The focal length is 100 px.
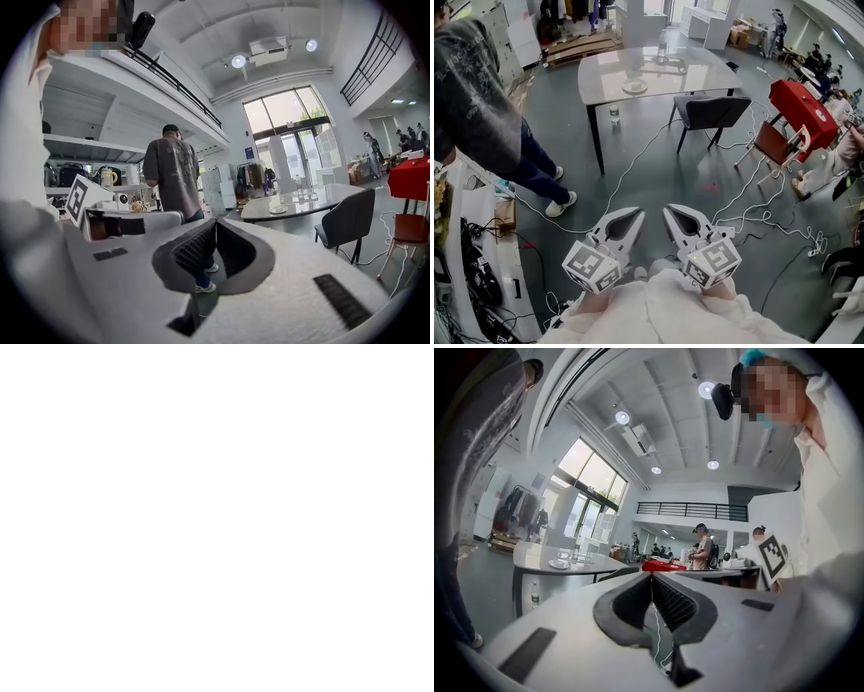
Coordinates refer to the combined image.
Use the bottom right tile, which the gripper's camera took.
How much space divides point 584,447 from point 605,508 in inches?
119.92

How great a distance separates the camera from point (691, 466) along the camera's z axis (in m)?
5.52

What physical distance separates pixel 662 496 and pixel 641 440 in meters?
3.32

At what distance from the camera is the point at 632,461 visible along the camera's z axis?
5.43 metres

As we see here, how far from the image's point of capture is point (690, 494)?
5295mm

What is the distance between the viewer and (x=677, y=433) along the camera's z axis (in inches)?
151.45

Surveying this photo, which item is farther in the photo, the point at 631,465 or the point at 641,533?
the point at 641,533

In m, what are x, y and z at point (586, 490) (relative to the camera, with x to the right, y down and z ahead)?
(-2.661, -1.256, 3.825)

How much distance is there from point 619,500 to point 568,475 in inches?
115.53

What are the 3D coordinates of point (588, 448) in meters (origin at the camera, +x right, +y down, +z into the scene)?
(-2.706, -3.215, 3.570)

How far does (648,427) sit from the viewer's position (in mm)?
3819

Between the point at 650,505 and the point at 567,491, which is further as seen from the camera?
the point at 650,505

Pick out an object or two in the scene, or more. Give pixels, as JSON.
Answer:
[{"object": "plate", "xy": [558, 564]}]

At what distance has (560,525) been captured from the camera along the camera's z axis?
181.6cm

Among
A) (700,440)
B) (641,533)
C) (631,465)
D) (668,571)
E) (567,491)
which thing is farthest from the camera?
(641,533)

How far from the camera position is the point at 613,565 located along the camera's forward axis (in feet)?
3.58

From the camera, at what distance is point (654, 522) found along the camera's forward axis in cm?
539.7

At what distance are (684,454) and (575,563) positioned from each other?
20.659ft
